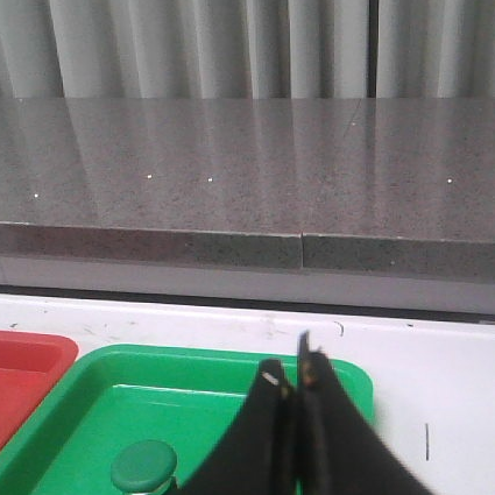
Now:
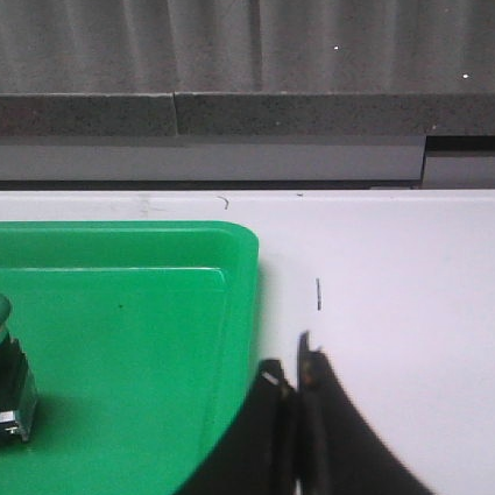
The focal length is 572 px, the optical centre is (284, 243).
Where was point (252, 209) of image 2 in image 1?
[365, 338]
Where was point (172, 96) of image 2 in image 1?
[301, 236]
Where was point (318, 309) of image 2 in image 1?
[426, 458]
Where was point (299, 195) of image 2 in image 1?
[410, 325]
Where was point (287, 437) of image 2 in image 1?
on the gripper
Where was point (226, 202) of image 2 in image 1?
[341, 327]
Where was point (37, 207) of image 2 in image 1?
[180, 323]
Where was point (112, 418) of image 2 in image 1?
out of view
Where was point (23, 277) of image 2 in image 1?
[171, 397]
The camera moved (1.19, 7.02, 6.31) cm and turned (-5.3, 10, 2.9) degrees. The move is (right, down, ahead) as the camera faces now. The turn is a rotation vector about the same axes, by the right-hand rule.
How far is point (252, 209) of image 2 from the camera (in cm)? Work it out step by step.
Same point in image 1: (365, 338)
Lens distortion: small
With the camera's turn undone = (365, 338) rotated by (5.3, -10, -2.9) degrees = (268, 282)
Parallax in y = 282 - 209 = 73 px
Pixels from centre = 282 - 243 = 39 px
Depth = (focal length · move down - pixels from centre · move ahead) / parallax = (572 · 7.02 - 39 · 6.31) / 73 = (4015.44 - 246.09) / 73 = 3769.35 / 73 = 51.6 cm
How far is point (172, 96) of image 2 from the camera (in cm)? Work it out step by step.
Same point in image 1: (301, 236)
Lens distortion: small
With the camera's turn undone = (301, 236) rotated by (5.3, -10, -2.9) degrees = (199, 184)
Parallax in y = 184 - 96 = 88 px
Pixels from centre = 184 - 243 = -59 px
Depth = (focal length · move down - pixels from centre · move ahead) / parallax = (572 · 7.02 - (-59) · 6.31) / 88 = (4015.44 - (-372.29)) / 88 = 4387.73 / 88 = 49.9 cm
